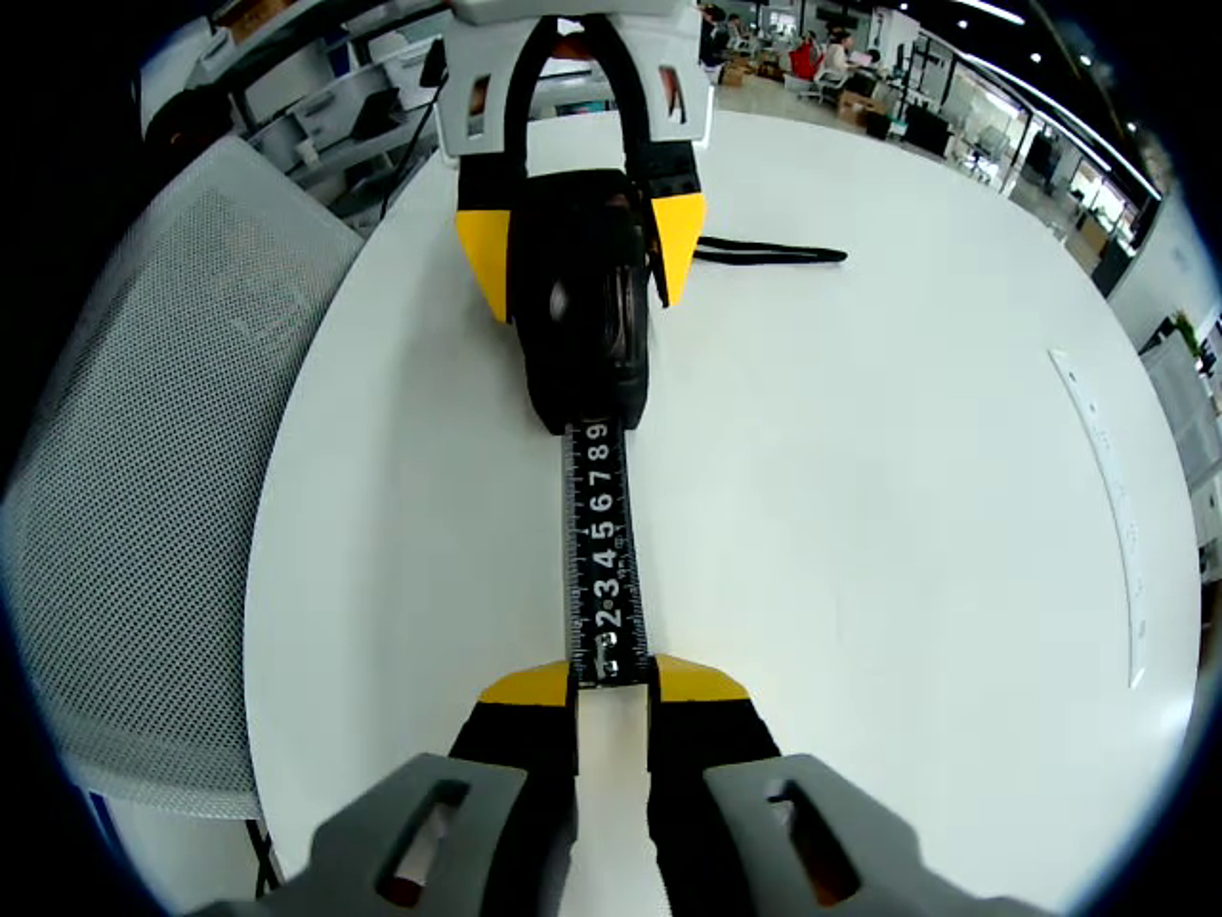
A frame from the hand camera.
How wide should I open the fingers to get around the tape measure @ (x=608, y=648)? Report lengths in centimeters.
Close to 2.3 centimeters.

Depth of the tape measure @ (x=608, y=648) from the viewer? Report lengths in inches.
It's about 4.6 inches away.

